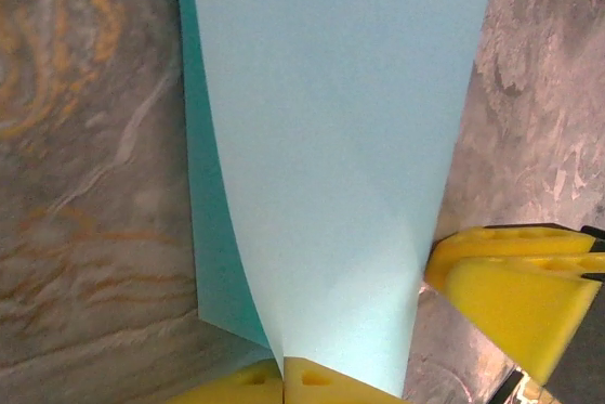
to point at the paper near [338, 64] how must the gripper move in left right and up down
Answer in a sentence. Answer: In the wrist camera view, aligning the jaws with the paper near [338, 64] takes a move of 1.2 cm to the right and 6.3 cm up.
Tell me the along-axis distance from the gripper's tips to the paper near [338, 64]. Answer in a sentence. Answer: The forward offset of the paper near [338, 64] from the gripper's fingertips along the gripper's pointing direction is 2.6 cm.
